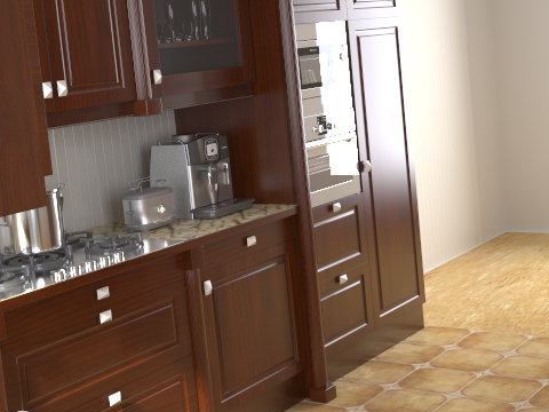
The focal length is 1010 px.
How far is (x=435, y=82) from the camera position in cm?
636

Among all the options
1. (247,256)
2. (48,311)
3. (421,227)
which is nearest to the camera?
(48,311)

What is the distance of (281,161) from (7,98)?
9.02 ft

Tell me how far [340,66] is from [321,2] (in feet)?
0.99

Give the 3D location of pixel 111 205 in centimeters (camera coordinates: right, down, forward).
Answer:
(-66, 0, 406)

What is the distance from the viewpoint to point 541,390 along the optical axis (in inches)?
160

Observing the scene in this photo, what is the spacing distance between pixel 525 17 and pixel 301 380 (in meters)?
3.73

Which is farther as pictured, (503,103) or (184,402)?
(503,103)

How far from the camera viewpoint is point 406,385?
4.27 m

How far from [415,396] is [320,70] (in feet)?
4.56

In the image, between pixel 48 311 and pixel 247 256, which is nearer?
pixel 48 311

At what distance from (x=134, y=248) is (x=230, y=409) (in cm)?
76

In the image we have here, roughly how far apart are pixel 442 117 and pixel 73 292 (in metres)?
3.81

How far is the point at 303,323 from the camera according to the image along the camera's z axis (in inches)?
164

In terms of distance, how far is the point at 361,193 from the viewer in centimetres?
453

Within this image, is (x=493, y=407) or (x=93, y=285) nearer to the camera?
(x=93, y=285)

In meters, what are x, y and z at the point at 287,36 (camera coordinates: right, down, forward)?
(0.05, -0.67, 3.94)

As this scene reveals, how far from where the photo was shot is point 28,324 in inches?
117

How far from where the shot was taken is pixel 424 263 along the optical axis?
20.6ft

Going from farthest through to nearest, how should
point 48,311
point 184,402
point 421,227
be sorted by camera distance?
point 421,227
point 184,402
point 48,311

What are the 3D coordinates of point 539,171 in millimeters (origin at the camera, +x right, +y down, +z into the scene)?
(1825, -244, 7065)

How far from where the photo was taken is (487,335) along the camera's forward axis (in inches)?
191

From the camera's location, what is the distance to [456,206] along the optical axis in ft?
21.7
